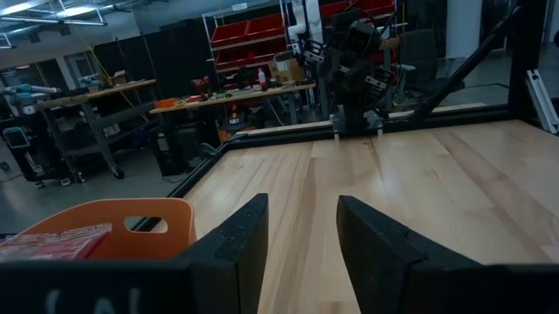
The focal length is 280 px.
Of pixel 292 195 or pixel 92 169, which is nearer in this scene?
pixel 292 195

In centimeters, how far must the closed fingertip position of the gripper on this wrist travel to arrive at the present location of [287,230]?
30.8

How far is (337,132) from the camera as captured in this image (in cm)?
72.3

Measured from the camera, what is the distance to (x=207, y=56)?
12.597 ft

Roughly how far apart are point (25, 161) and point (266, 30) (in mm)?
3272

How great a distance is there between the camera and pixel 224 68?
3.587 meters

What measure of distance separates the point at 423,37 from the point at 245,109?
6.652 ft

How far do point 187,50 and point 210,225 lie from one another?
394.4cm

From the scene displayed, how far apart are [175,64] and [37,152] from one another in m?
1.934

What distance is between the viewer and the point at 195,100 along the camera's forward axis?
9.520 feet

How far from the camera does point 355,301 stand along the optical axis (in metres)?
0.279

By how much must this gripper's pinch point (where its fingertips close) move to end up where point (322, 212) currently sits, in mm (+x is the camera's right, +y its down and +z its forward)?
(53, 62, 326)

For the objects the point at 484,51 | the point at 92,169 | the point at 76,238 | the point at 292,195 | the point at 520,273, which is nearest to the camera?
the point at 520,273

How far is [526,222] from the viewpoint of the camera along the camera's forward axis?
339 millimetres

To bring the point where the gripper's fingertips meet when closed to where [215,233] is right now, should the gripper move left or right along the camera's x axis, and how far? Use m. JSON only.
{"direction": "left", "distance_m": 0.027}

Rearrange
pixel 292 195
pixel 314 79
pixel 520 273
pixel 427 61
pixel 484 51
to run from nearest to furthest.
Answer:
pixel 520 273
pixel 292 195
pixel 484 51
pixel 314 79
pixel 427 61

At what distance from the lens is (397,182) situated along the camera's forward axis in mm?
479

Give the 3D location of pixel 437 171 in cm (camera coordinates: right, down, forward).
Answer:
(27.1, 2.0, 49.0)

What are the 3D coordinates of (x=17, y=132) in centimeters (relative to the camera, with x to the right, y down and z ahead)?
(-298.5, -31.4, 317.0)

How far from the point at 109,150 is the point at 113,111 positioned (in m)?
0.708

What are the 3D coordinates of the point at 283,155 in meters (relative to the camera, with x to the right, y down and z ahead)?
(0.005, -0.010, 0.694)

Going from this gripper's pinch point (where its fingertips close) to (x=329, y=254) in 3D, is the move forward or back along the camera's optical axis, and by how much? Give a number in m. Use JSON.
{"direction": "forward", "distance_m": 0.237}

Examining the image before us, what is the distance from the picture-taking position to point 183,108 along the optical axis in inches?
108.72

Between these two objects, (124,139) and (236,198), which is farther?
(124,139)

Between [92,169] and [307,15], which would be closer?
[307,15]

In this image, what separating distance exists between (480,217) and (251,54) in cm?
365.9

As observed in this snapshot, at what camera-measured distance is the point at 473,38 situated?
393.6 cm
